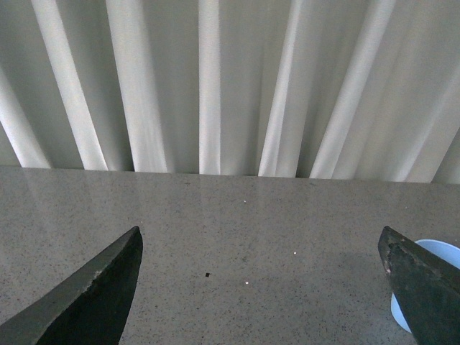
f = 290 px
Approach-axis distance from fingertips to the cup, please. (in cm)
16.8 cm forward.
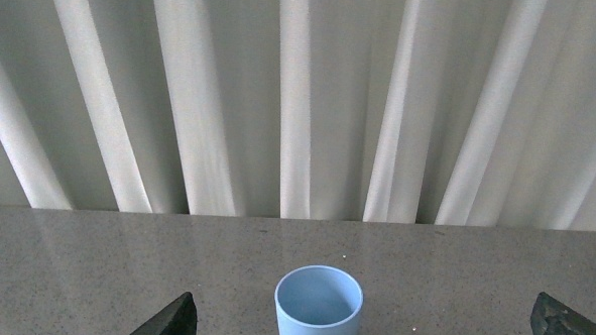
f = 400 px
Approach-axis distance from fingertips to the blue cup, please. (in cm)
23.3 cm forward.
